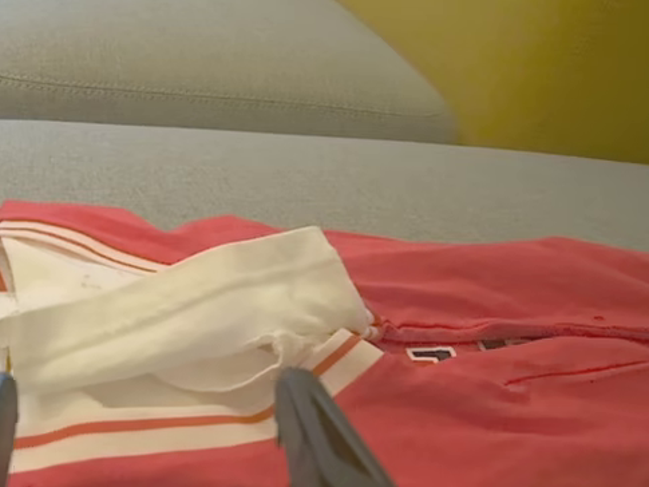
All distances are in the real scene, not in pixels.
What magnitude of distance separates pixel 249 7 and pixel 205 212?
0.56 metres

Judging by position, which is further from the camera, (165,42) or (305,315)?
(165,42)

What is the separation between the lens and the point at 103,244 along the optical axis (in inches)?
10.52

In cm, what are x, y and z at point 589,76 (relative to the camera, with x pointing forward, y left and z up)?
(78.2, -26.0, 16.6)

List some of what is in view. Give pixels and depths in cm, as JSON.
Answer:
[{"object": "garment", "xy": [224, 452], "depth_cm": 19.5}]

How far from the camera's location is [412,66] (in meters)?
0.89

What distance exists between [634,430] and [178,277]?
7.42 inches

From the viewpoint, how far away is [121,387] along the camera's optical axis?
0.20 metres

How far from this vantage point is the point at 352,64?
0.79m

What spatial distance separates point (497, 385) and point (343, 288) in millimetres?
72

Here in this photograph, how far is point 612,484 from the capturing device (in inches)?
10.17

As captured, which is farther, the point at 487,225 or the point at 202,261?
the point at 487,225

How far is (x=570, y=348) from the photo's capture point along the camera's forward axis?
1.017ft

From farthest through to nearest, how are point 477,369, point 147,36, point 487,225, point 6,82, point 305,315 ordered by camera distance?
point 147,36, point 6,82, point 487,225, point 477,369, point 305,315

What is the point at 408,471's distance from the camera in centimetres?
22.7

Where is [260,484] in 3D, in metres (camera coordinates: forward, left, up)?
(0.191, 0.018, -0.072)

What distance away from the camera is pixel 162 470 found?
17.9 cm

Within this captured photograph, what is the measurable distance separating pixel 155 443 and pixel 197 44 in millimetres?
576
